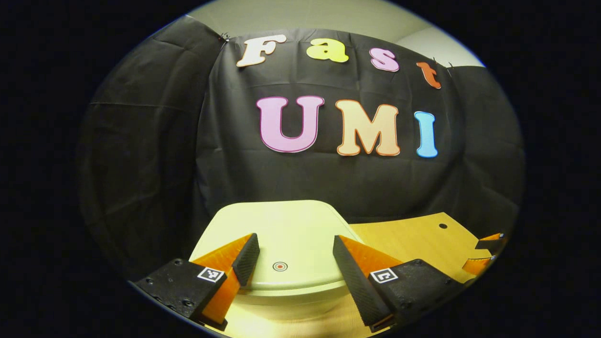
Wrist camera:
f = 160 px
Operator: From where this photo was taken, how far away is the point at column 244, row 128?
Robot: ~25.0 inches
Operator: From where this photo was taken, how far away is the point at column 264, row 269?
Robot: ~4.5 inches
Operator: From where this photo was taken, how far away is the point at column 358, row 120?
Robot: ~23.9 inches
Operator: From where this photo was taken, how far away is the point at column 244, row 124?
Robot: ~24.8 inches
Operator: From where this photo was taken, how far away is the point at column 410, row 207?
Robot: ~26.5 inches
